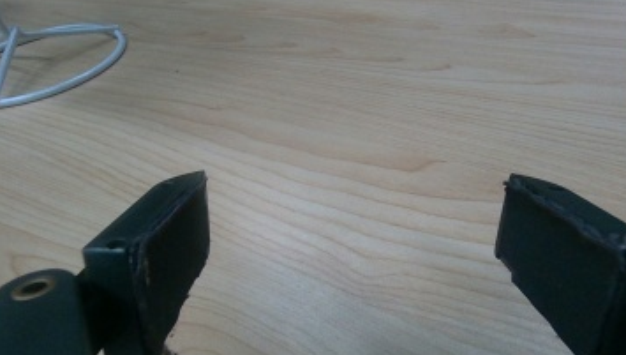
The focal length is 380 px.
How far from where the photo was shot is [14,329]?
0.05 m

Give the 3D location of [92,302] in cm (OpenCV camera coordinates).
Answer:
(-3.7, 2.1, 6.4)

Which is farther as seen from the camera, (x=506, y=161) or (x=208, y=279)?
(x=506, y=161)

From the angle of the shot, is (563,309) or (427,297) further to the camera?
(427,297)

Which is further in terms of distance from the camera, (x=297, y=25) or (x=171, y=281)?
(x=297, y=25)

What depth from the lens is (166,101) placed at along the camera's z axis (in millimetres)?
254

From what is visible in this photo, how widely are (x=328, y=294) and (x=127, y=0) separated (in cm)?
42.4

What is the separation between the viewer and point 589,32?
0.27m

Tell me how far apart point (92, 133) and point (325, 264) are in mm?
175

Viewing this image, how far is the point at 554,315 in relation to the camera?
0.255 ft

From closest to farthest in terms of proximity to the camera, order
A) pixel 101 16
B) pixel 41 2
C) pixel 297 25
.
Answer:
pixel 297 25, pixel 101 16, pixel 41 2

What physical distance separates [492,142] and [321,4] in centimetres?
23.4

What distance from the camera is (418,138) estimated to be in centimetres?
20.3

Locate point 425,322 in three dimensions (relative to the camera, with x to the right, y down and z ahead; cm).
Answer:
(3.9, 5.0, 13.1)

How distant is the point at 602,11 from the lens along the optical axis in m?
0.29

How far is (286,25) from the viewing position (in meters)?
0.33

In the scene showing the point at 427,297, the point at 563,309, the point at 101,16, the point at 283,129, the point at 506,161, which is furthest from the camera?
the point at 101,16

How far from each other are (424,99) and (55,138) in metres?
0.23

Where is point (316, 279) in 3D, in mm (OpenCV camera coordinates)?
(1, 39, 147)

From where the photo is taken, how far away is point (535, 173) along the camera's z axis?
176 millimetres

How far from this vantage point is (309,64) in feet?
0.90

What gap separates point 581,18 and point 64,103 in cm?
38.4

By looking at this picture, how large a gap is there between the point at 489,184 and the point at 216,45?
24.0 cm
